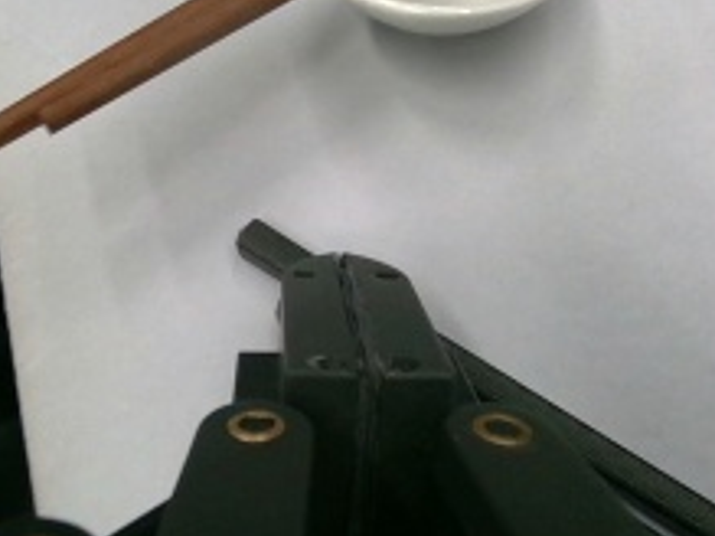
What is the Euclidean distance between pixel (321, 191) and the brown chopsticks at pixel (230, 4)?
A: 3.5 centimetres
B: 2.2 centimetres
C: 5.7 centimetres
A
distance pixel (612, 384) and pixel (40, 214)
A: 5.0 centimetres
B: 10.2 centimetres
B
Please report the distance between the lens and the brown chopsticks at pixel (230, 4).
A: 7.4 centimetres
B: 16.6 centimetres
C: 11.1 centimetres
C
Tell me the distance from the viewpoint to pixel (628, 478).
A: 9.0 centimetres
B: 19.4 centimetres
A
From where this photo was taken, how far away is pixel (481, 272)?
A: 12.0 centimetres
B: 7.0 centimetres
A
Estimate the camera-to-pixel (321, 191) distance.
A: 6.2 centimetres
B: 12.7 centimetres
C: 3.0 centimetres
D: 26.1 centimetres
B
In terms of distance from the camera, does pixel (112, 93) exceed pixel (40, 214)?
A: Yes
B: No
B
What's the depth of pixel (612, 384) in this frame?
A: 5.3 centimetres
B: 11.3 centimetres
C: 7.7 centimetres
B
